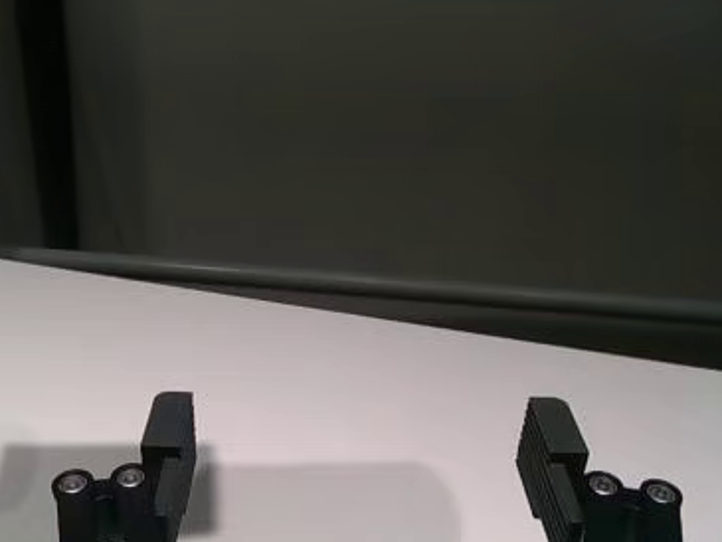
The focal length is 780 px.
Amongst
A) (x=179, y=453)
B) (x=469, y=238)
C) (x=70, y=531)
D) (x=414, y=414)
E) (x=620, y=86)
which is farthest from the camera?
(x=469, y=238)

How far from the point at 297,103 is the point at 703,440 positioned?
63.2 cm

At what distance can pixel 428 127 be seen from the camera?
2.996ft

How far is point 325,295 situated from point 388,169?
174 mm

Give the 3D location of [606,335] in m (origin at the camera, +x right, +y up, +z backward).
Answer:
(0.310, -0.083, -1.009)

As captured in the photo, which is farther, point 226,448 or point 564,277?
point 564,277

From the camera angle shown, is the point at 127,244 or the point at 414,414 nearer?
the point at 414,414

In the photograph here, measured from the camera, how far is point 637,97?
0.89m

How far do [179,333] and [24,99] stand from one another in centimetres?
63.2

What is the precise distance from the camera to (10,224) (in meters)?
0.93

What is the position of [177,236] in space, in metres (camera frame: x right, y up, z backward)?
(-0.237, 0.044, -0.992)

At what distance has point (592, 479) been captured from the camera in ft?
0.50

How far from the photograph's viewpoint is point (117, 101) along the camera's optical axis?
0.93 metres

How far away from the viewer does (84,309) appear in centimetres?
46.7

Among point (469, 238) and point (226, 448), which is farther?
point (469, 238)

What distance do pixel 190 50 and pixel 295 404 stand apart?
1.997 ft

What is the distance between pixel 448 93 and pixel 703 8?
0.27 metres

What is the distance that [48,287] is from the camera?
1.599ft

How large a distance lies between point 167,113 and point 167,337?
54.0 centimetres

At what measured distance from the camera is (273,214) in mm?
970

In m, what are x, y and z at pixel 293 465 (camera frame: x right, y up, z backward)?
(-0.031, -0.090, -0.353)

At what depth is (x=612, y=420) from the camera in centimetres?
40.5

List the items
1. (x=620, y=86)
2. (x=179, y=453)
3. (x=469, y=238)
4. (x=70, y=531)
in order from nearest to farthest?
(x=70, y=531), (x=179, y=453), (x=620, y=86), (x=469, y=238)
